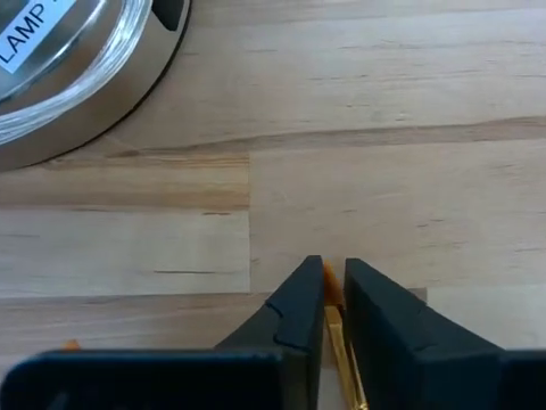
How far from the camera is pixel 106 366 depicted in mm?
36

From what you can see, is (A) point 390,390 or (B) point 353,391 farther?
(B) point 353,391

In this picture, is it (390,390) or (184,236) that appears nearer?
(390,390)

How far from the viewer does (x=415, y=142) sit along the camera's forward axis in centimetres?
10.3

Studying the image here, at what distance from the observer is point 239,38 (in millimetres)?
115

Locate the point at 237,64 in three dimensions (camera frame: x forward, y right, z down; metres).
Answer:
(0.114, -0.011, -0.043)

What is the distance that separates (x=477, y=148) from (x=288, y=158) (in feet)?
0.177

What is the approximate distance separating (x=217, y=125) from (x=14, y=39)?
51 millimetres

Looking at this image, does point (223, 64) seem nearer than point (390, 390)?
No

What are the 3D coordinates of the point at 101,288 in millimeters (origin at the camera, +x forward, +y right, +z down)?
(113, -51, 25)

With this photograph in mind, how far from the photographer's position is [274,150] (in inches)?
4.31

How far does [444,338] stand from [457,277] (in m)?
0.045

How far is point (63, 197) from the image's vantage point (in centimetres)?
11.8

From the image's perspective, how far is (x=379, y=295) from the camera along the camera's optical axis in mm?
78

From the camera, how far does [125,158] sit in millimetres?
117

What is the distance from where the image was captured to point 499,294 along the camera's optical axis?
0.095 metres

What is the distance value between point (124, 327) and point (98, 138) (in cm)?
5.8

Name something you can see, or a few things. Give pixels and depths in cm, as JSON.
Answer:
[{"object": "thin orange-handled brush", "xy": [333, 331], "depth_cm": 10.1}]
